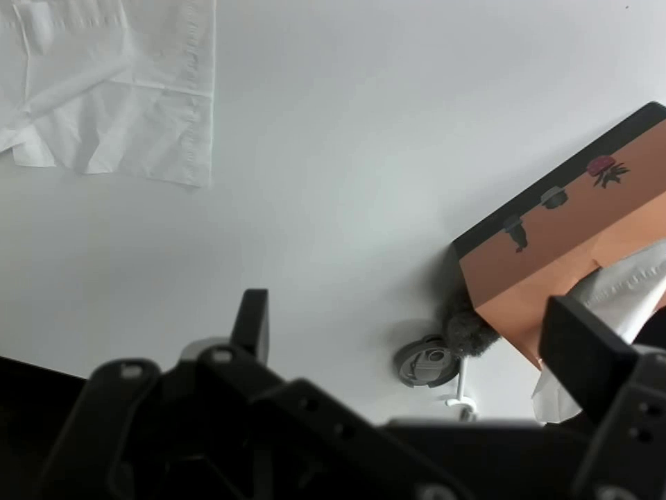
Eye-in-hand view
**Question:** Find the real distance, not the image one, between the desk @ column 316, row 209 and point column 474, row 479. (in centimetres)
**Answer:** 50.7 centimetres.

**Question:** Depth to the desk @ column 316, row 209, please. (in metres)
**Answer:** 0.582 metres.

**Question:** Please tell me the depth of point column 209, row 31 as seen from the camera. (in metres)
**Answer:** 0.476 metres.

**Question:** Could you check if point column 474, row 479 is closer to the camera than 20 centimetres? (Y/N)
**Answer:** Y.

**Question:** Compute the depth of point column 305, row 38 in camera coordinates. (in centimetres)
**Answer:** 47.8 centimetres.

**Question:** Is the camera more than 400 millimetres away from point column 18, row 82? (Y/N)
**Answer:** Y.

